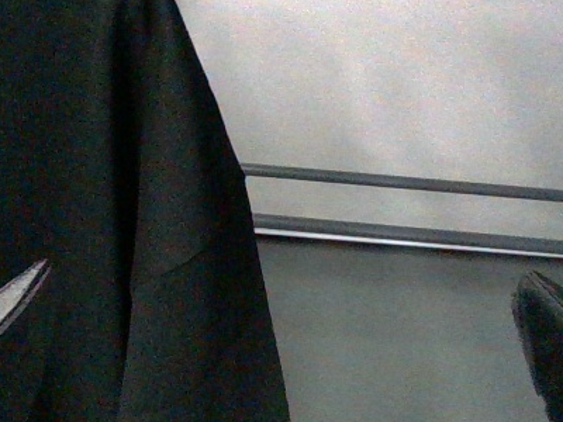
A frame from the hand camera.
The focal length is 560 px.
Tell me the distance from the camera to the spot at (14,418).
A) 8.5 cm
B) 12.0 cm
A

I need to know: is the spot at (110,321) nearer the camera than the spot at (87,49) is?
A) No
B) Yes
A

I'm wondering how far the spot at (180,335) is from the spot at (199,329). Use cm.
0.8 cm

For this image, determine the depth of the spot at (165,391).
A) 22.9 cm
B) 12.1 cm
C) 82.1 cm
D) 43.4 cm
A

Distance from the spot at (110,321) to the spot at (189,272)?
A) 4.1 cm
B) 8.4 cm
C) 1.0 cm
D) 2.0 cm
A

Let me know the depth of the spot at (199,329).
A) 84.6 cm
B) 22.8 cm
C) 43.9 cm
B

